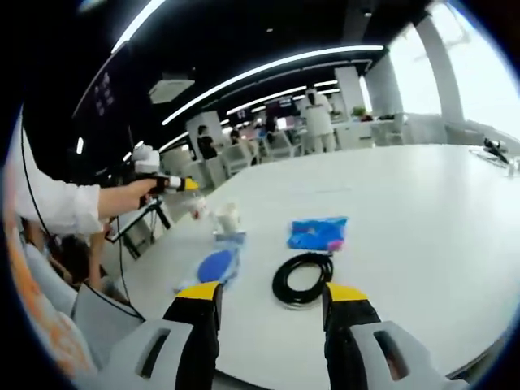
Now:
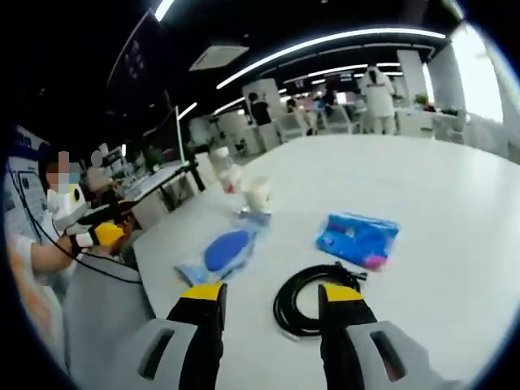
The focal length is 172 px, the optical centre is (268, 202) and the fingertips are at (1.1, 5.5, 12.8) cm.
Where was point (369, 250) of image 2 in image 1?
[328, 238]
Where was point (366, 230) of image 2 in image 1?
[323, 226]
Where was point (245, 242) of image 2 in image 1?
[230, 258]
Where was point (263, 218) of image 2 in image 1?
[239, 237]
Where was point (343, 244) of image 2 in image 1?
[308, 240]
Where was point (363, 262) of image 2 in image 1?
[326, 246]
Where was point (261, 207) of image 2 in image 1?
[235, 228]
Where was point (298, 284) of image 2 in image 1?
[285, 273]
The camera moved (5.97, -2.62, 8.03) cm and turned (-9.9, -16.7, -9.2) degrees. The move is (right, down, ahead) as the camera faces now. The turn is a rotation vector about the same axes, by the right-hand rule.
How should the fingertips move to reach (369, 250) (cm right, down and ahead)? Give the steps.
In image 1: (328, 238)
Lens distortion: too large to triangulate
Depth ≈ 22.4 cm
Right of the camera ≈ 15.4 cm
Down from the camera ≈ 7.4 cm
From the fingertips = (right, down, depth) - fingertips = (15.4, 7.4, 22.4) - (1.1, 5.5, 12.8) = (14.3, 1.9, 9.6) cm
Is that point where the fingertips would close? no
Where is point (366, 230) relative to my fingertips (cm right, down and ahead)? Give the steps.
In image 1: (323, 226)
Lens distortion: too large to triangulate
Depth ≈ 24.6 cm
Right of the camera ≈ 16.0 cm
Down from the camera ≈ 4.7 cm
From the fingertips = (right, down, depth) - fingertips = (16.0, 4.7, 24.6) - (1.1, 5.5, 12.8) = (14.9, -0.8, 11.8) cm
Is that point where the fingertips would close? no
